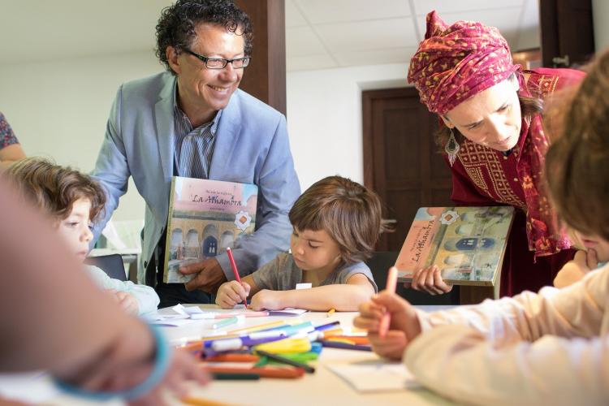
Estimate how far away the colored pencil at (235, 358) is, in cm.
76.9
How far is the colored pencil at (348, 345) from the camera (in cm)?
86.2
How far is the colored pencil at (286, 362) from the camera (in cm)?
74.3
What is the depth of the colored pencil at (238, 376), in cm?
67.7
